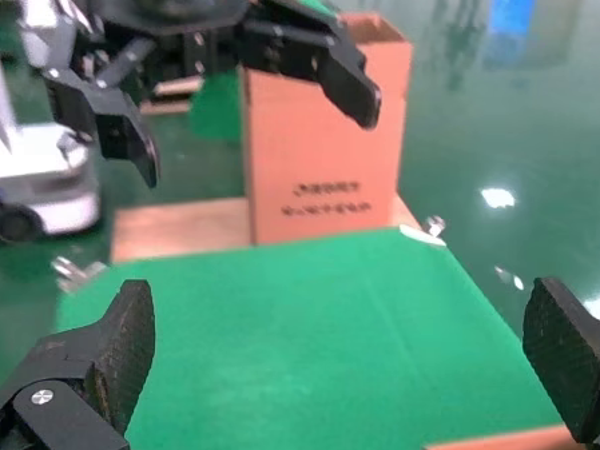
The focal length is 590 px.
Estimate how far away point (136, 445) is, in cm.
62.6
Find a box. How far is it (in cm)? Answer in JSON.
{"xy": [324, 164], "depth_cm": 150.9}
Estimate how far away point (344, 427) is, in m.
0.644
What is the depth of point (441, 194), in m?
2.314
